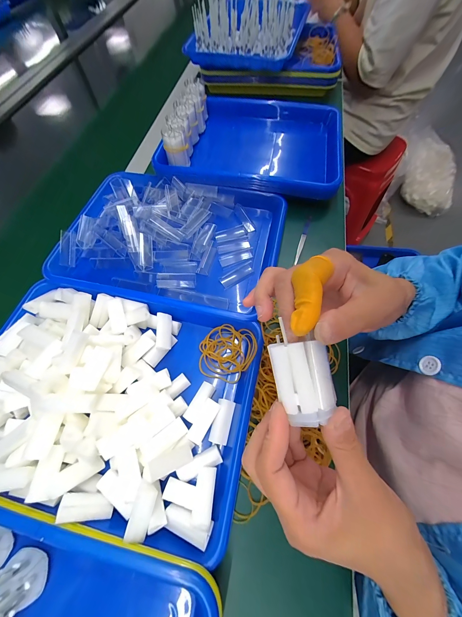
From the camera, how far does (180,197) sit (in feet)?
1.30

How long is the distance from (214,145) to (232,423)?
54.8 centimetres

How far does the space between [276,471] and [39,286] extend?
0.38 m

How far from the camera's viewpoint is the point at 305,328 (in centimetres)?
14.8

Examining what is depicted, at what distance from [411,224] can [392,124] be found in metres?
0.81

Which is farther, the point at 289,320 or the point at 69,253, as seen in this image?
the point at 69,253

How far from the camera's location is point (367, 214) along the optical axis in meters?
1.06

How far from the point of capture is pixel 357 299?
0.17m

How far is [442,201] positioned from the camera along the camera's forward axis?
1.32 metres

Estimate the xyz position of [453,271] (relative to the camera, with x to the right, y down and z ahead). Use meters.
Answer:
(0.273, -0.046, 0.284)

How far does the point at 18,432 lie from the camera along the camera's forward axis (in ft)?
0.81

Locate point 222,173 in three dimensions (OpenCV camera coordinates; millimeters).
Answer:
(-15, -234, 402)

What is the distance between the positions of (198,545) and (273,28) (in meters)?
1.01

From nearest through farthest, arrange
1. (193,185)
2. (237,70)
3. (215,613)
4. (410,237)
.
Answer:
1. (215,613)
2. (193,185)
3. (237,70)
4. (410,237)

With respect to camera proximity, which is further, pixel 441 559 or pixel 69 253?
pixel 69 253

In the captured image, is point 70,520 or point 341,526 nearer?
point 341,526

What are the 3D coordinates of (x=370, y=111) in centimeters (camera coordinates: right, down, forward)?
(47.4, -66.6, 78.4)

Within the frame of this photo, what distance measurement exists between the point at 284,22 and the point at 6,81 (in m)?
1.75

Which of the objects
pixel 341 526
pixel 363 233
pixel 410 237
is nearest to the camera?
pixel 341 526

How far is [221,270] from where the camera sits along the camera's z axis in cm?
35.8

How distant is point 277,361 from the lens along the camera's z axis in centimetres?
16.1

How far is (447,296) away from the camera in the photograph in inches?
9.96

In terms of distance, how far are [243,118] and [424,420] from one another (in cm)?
63.2
